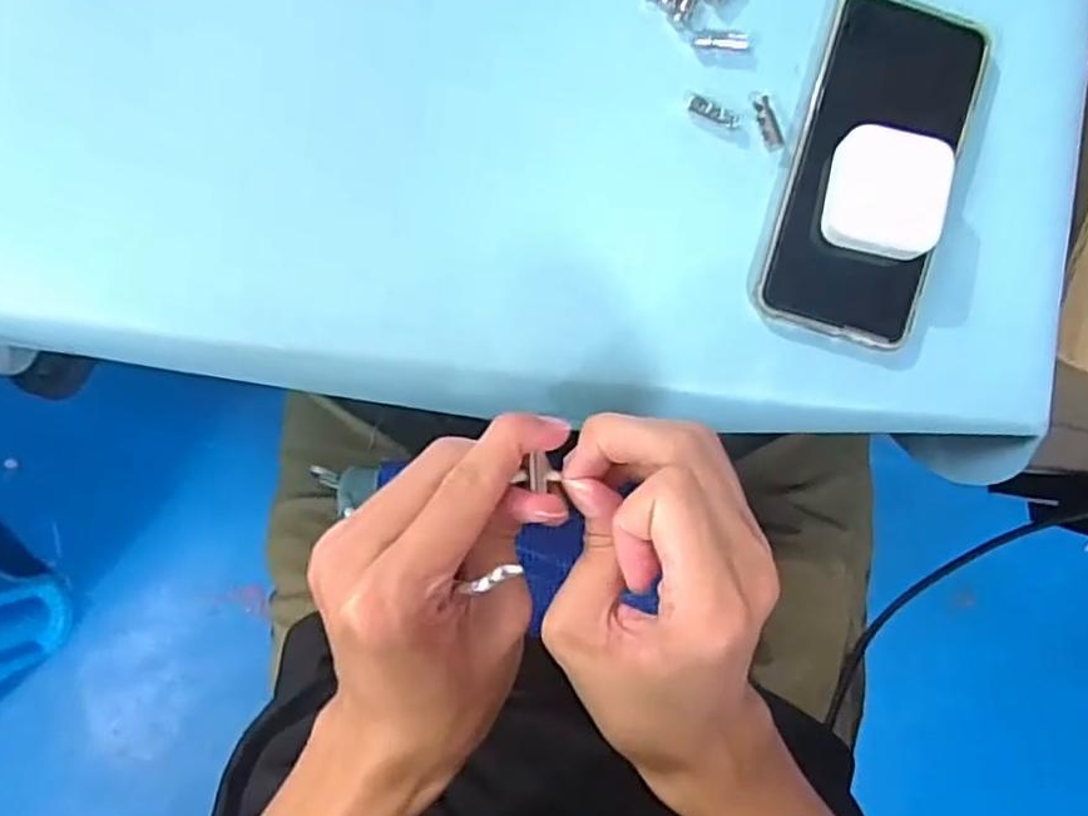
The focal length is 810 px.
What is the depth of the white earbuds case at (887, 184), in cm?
38.3
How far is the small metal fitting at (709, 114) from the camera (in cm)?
39.0
